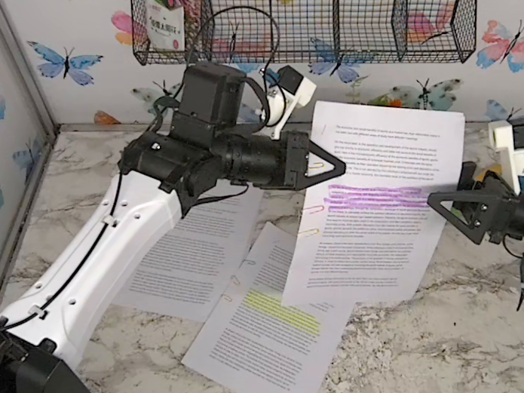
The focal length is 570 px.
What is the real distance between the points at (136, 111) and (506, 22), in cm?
77.8
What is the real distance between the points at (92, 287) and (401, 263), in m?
0.461
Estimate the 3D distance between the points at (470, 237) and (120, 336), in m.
0.588
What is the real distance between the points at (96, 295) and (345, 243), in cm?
36.4
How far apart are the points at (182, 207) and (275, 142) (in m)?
0.154
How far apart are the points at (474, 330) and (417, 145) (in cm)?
38.3
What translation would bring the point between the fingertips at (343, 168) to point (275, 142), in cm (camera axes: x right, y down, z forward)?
-8.4, -3.0, -5.3
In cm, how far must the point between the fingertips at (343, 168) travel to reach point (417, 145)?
10.4
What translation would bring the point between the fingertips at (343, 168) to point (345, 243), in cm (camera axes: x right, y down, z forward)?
0.6, 9.8, 3.7
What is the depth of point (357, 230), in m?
0.750
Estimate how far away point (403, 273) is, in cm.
81.3
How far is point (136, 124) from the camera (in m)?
1.266
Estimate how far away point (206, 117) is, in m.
0.588
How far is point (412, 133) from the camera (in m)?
0.739
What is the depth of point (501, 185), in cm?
70.6
